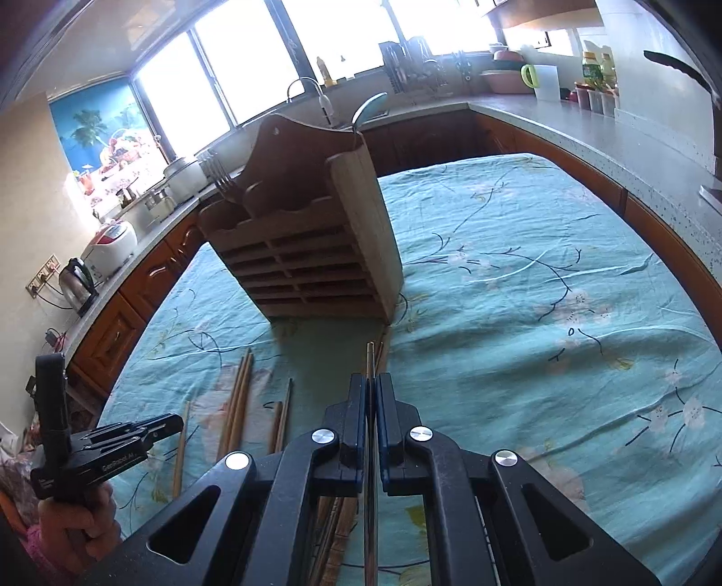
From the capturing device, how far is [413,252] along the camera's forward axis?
0.956 ft

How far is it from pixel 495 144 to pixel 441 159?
1.119 feet

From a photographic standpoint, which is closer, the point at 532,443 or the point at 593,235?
the point at 532,443

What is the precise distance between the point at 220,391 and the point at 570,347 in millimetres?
301

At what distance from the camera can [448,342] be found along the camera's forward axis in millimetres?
197

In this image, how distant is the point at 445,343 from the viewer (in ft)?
0.649

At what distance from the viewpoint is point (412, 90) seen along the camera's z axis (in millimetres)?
1108

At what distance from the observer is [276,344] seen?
25.7cm

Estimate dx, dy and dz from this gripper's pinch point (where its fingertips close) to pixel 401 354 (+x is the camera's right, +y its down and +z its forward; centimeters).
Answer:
(2.5, -0.3, 7.6)

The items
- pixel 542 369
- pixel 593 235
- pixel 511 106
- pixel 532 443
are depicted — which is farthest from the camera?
pixel 511 106

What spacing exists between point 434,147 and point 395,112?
25.0 cm

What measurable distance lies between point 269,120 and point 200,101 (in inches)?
86.49

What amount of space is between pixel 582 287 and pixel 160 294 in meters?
1.363

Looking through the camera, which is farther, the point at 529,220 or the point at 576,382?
the point at 529,220

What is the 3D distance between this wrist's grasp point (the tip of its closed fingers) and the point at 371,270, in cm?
9.3

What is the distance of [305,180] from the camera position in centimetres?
20.4

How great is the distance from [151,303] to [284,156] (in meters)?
1.132

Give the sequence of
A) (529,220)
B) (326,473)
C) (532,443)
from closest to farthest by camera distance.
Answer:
1. (326,473)
2. (532,443)
3. (529,220)

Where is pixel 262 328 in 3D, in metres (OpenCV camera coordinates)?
(-0.113, 0.021, 0.287)

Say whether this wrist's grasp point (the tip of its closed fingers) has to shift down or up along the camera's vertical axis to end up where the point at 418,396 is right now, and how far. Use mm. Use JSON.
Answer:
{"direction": "down", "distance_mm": 21}

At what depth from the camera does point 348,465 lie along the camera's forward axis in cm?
6.7

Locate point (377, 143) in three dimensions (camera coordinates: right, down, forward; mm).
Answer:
(47, -701, 1026)

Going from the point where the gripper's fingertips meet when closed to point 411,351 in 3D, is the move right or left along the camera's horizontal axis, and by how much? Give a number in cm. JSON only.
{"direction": "right", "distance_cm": 3.2}

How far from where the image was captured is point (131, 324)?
2.693 ft

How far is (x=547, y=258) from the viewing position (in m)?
0.218

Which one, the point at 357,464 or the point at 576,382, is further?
the point at 576,382

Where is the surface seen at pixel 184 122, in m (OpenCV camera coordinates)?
(-1.453, -1.495, 1.479)
